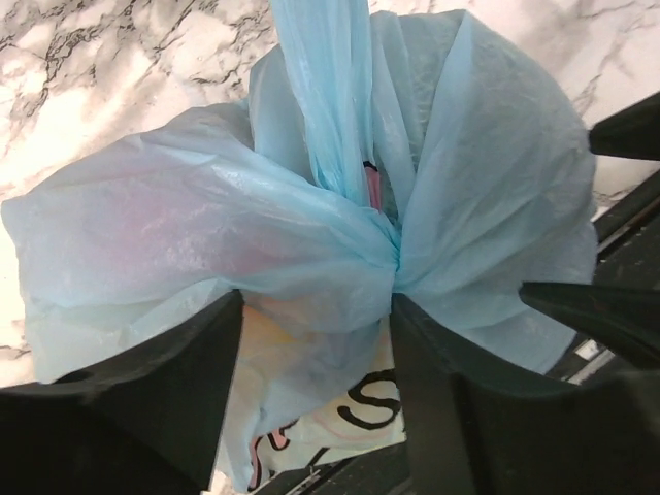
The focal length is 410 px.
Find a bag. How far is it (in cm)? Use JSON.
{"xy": [251, 195], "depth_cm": 13.0}
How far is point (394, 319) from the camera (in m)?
0.134
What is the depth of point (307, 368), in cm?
14.7
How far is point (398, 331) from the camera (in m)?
0.128
